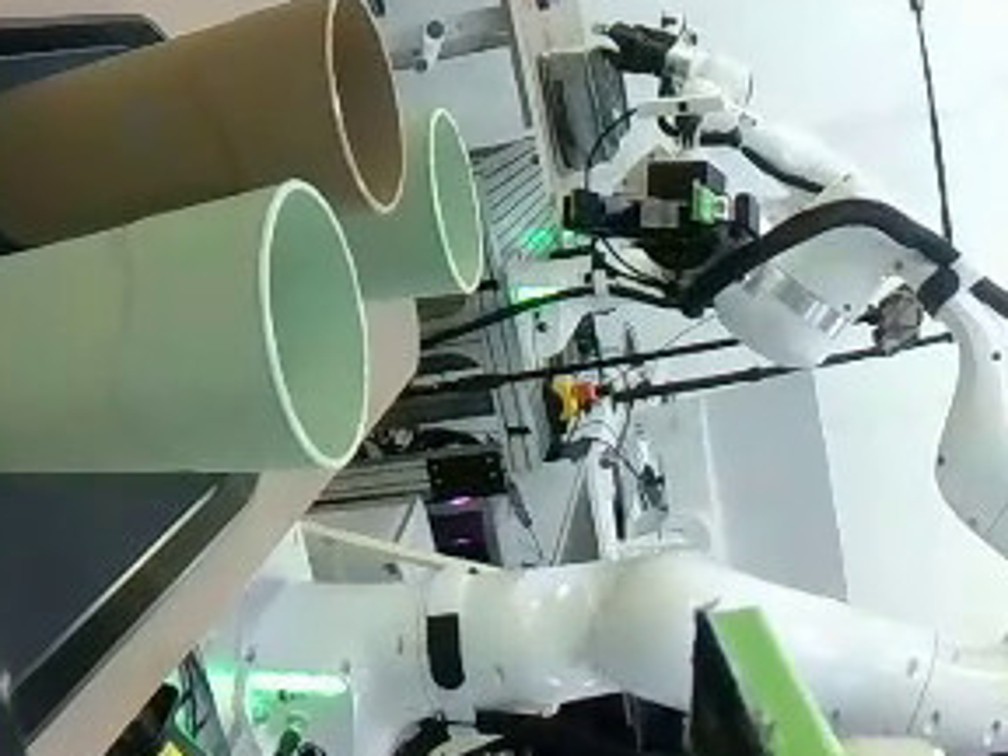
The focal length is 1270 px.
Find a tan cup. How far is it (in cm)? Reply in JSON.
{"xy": [274, 96], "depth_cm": 43.2}
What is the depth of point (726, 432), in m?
2.714
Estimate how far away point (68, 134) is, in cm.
46.1
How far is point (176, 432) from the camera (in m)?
0.351
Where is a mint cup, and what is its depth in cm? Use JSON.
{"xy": [187, 341], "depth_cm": 34.0}
